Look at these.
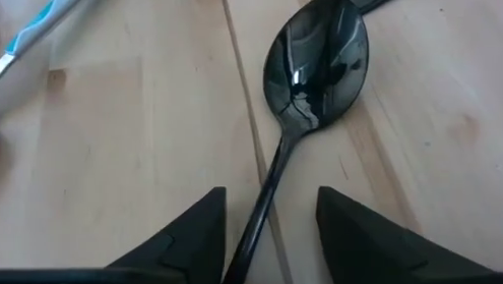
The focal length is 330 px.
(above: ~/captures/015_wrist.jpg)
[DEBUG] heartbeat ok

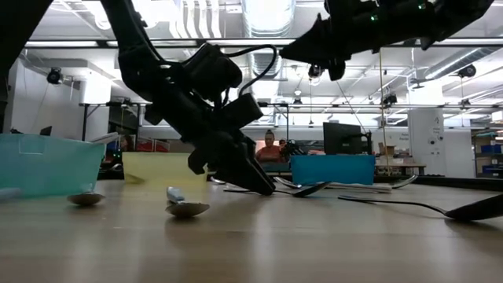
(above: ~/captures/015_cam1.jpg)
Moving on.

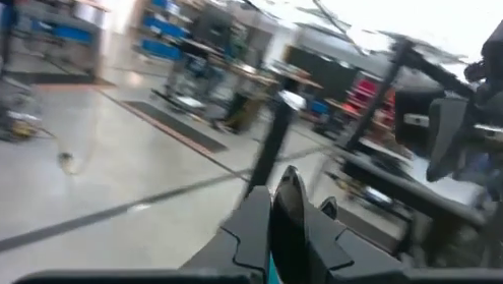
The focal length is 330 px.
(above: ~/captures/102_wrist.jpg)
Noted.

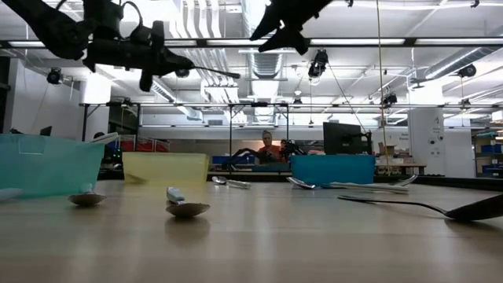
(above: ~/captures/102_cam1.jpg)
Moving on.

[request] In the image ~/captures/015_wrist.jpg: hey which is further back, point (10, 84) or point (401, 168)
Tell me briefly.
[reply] Probably point (10, 84).
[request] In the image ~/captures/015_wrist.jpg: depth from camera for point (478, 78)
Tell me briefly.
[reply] 5.4 in from the camera.
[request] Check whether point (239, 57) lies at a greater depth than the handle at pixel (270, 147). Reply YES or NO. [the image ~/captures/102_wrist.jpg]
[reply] YES
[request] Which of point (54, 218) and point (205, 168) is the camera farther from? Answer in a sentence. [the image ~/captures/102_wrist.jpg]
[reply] It would be point (205, 168).
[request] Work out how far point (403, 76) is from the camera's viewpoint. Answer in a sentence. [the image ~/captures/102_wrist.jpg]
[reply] The depth is 41.2 in.
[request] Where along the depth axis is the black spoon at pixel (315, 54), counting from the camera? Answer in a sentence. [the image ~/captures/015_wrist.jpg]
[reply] It's roughly 4.9 in from the lens.
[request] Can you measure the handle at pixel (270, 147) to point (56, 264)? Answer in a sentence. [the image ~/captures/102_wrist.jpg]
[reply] That's roughly 50.3 in.
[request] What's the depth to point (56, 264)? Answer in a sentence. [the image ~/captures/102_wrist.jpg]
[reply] It's roughly 57.3 in from the lens.
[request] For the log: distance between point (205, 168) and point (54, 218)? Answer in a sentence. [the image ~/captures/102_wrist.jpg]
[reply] I'd say 60.1 in.
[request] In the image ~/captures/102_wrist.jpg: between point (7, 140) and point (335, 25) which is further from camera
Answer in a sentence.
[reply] I'd go with point (335, 25).
